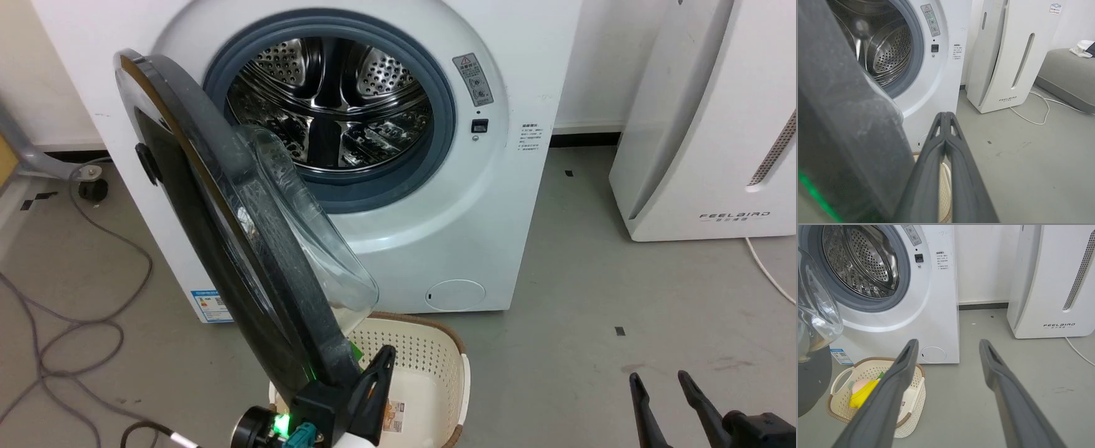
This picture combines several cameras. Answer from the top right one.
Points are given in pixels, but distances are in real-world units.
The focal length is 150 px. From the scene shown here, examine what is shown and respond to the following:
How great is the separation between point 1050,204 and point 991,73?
0.66 m

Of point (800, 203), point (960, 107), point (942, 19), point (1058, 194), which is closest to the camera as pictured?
point (942, 19)

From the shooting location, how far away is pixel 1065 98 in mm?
1168

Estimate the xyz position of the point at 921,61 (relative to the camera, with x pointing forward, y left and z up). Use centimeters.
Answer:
(46.2, 7.7, 15.5)

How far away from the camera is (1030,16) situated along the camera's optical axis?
649 millimetres

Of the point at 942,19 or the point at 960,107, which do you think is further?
the point at 960,107

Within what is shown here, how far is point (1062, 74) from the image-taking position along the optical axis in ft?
3.76

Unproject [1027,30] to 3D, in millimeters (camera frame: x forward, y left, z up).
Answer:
(689, -386, 386)

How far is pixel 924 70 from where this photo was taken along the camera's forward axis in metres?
0.48

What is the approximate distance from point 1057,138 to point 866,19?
3.826ft

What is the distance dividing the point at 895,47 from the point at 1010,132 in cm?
76.5

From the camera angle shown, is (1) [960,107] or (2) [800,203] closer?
(2) [800,203]

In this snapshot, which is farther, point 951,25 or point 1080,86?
point 1080,86

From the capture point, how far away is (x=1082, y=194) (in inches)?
24.04

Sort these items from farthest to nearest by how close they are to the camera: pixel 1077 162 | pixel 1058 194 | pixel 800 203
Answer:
pixel 1077 162, pixel 1058 194, pixel 800 203

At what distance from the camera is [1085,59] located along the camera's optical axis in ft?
3.50

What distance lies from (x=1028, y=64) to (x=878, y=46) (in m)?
0.80

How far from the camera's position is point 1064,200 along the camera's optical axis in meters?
0.59

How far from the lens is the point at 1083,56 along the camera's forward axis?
1097 millimetres

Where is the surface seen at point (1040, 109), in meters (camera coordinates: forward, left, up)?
(1.087, -0.686, 0.014)

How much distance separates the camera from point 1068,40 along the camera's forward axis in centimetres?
118.6

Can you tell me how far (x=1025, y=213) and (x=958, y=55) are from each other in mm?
615

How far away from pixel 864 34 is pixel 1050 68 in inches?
53.61
